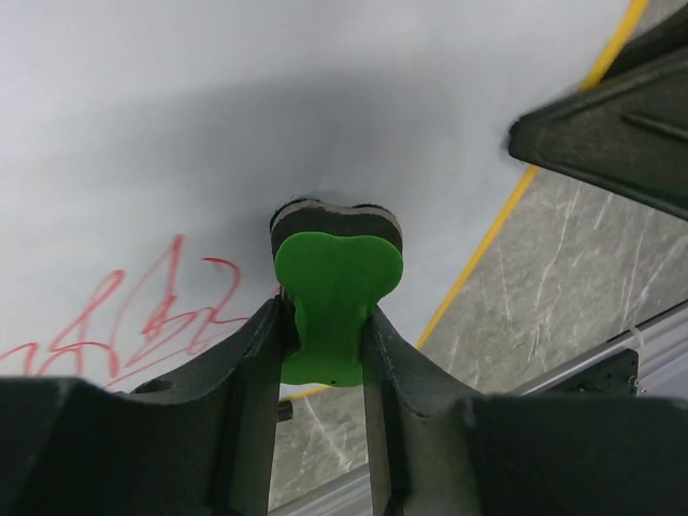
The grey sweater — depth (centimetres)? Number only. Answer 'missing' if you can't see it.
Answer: missing
